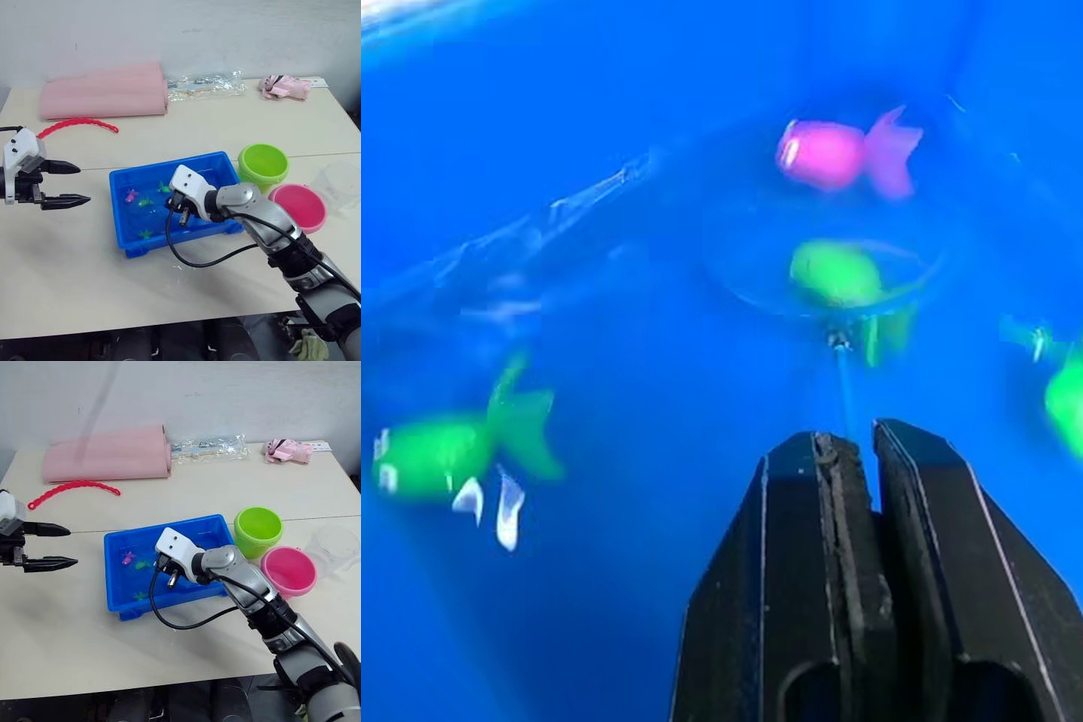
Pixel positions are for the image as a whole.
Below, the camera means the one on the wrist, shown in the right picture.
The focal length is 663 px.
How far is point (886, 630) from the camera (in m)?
0.06
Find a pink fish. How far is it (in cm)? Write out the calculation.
Pixel: (846, 153)
Opposite edges: (781, 138), (907, 154)
Size in pixels = √((907 - 781)² + (154 - 138)²) = 127 px
Physical size ≈ 3.5 cm
Depth = focal length · physical size / size in pixels = 663 · 3.5 / 127 = 18.3 cm
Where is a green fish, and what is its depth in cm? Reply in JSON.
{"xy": [835, 270], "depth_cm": 16.7}
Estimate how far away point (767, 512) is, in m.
0.07
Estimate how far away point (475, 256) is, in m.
0.17
